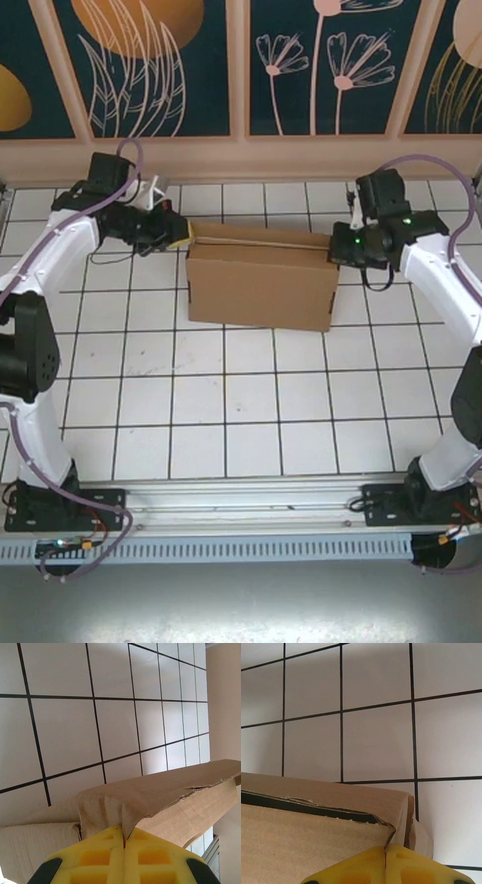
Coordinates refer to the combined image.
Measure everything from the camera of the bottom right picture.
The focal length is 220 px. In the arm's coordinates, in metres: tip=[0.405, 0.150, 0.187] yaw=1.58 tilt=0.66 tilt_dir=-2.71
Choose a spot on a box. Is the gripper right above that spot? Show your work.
Box: pixel (286, 847)
Spot straight below the gripper: (429, 824)
Error right in the picture ≈ -0.055 m
Error up in the picture ≈ 0.002 m
Picture right, in the arm's axes = (cos(yaw), sin(yaw)) = (cos(1.58), sin(1.58)) = (-0.009, 1.000)
Picture up, in the arm's axes = (-sin(yaw), cos(yaw)) = (-1.000, -0.009)
Move = error right * picture right + error up * picture up = -0.055 * (-0.009, 1.000) + 0.002 * (-1.000, -0.009) = (-0.002, -0.055) m
Goal = tip + move = (0.405, 0.150) + (-0.002, -0.055) = (0.403, 0.095) m
Length of the move = sqrt((-0.002)^2 + (-0.055)^2) = 0.055 m
Lined up (within 0.02 m)? 0.055 >= 0.02, so no
